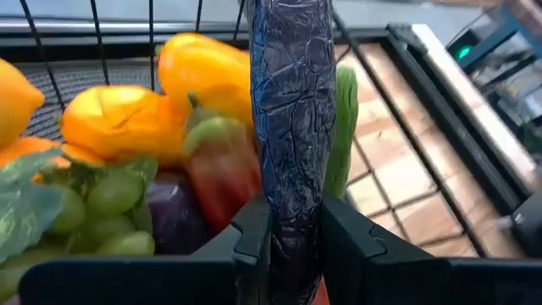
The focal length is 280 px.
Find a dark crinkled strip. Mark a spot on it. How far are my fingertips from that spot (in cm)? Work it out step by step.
Where the fingertips would meet: at (298, 203), depth ≈ 11.0 cm
Dark crinkled strip: at (292, 110), depth ≈ 8.4 cm
Ahead = object depth - fingertip depth = 8.4 - 11.0 = -2.6 cm
Right of the fingertips ≈ -0.4 cm
Down from the fingertips ≈ -3.3 cm
Distance = √(ahead² + right² + down²) = √((-2.6)² + (-0.4)² + (-3.3)²) = 4.2 cm
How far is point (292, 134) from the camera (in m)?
0.085
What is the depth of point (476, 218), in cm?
34.2
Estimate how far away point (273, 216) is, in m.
0.087
